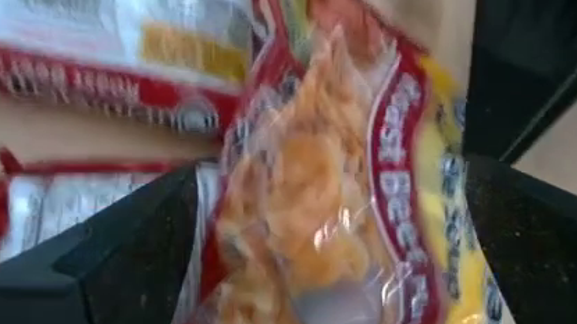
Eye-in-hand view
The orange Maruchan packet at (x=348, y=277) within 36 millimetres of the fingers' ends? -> Yep
